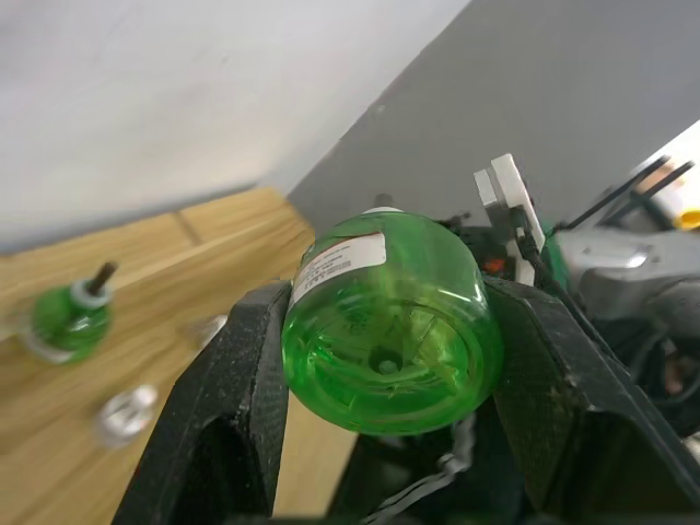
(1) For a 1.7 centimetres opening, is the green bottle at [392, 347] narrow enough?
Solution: no
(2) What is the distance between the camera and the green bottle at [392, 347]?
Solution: I'd estimate 8.3 centimetres.
